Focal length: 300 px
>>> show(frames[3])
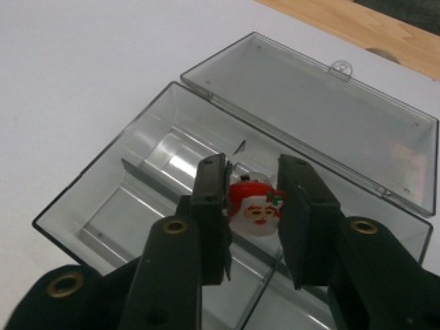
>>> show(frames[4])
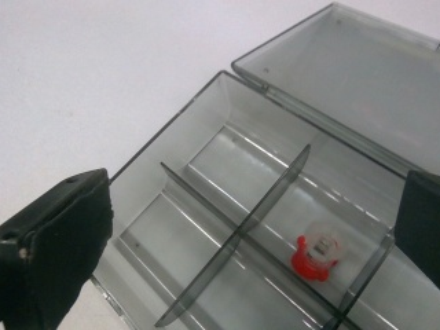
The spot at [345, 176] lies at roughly 168mm from the camera.
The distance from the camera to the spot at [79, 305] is 170mm.
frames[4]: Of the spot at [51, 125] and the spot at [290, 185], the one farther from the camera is the spot at [51, 125].
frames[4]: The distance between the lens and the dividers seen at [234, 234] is 146mm.
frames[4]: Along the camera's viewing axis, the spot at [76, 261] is 69mm out.
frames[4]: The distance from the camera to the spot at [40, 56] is 267mm.
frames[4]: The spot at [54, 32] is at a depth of 279mm.
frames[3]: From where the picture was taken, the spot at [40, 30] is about 280mm away.
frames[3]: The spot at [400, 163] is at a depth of 235mm.
